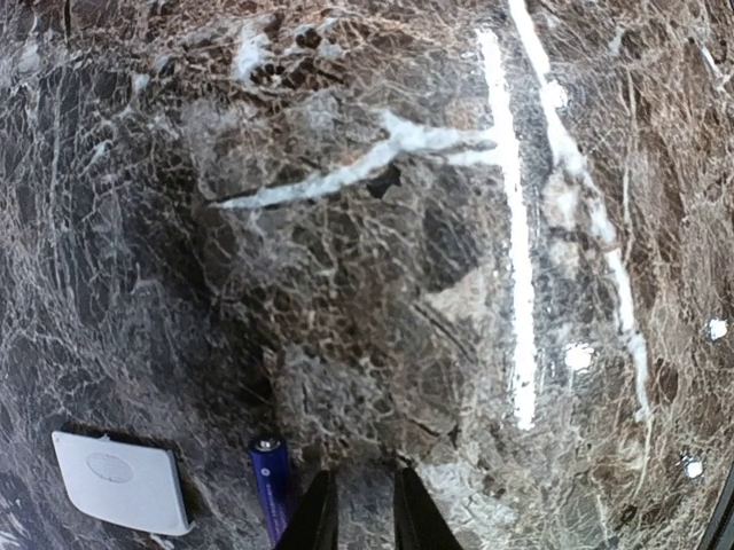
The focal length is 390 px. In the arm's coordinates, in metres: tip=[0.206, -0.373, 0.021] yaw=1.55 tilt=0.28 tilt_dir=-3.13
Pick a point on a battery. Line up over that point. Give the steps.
Battery: pixel (268, 452)
Going straight down, the gripper lands at: (367, 469)
Offset right in the image ≈ -0.025 m
Offset up in the image ≈ 0.008 m
Image right, in the arm's axes = (cos(yaw), sin(yaw)) = (cos(1.55), sin(1.55)) = (0.021, 1.000)
Image up, in the arm's axes = (-sin(yaw), cos(yaw)) = (-1.000, 0.021)
Move = offset right * image right + offset up * image up = -0.025 * (0.021, 1.000) + 0.008 * (-1.000, 0.021) = (-0.009, -0.025) m
Target = tip + move = (0.206, -0.373) + (-0.009, -0.025) = (0.197, -0.398) m
Length of the move = sqrt((-0.009)^2 + (-0.025)^2) = 0.027 m
Already lined up (within 0.02 m)? 0.027 >= 0.02, so no
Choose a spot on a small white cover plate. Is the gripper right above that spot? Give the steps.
Small white cover plate: pixel (123, 484)
Going straight down, the gripper lands at: (367, 469)
Offset right in the image ≈ -0.078 m
Offset up in the image ≈ -0.013 m
Image right, in the arm's axes = (cos(yaw), sin(yaw)) = (cos(1.55), sin(1.55)) = (0.021, 1.000)
Image up, in the arm's axes = (-sin(yaw), cos(yaw)) = (-1.000, 0.021)
Move = offset right * image right + offset up * image up = -0.078 * (0.021, 1.000) + (-0.013) * (-1.000, 0.021) = (0.011, -0.078) m
Target = tip + move = (0.206, -0.373) + (0.011, -0.078) = (0.217, -0.451) m
Length of the move = sqrt(0.011^2 + (-0.078)^2) = 0.079 m
Lined up (within 0.02 m)? 0.079 >= 0.02, so no
